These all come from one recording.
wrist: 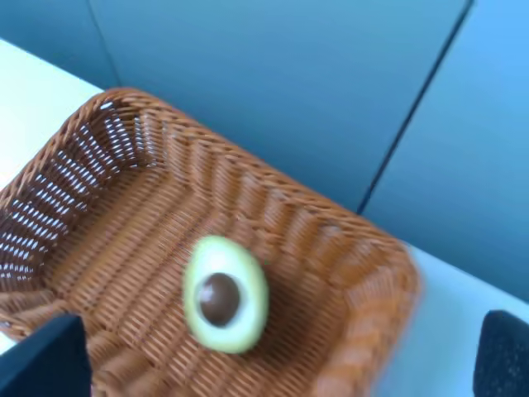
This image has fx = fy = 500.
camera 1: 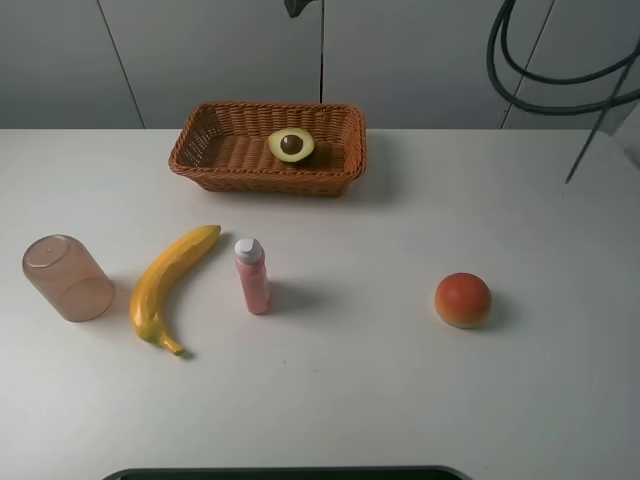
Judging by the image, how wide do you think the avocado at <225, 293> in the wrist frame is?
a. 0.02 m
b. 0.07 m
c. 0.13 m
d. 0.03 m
b

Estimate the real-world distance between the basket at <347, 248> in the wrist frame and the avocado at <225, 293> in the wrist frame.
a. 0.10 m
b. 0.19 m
a

